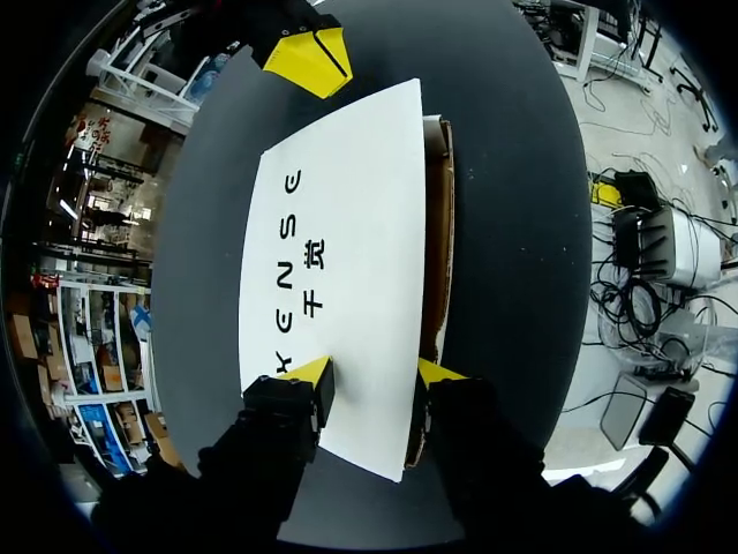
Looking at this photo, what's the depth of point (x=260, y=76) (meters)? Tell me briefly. Estimated at 0.275 meters.
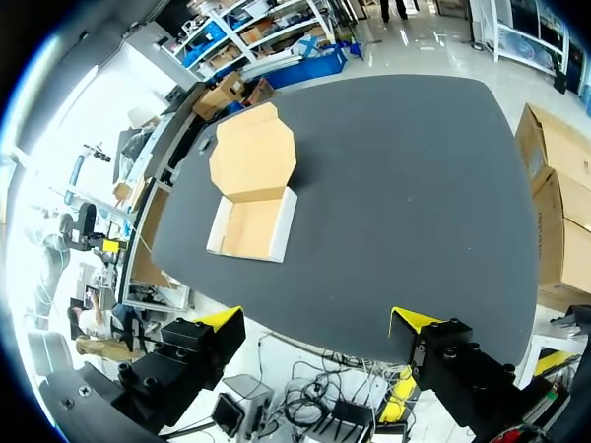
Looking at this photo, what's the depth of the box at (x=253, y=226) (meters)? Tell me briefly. Estimated at 0.460 meters.
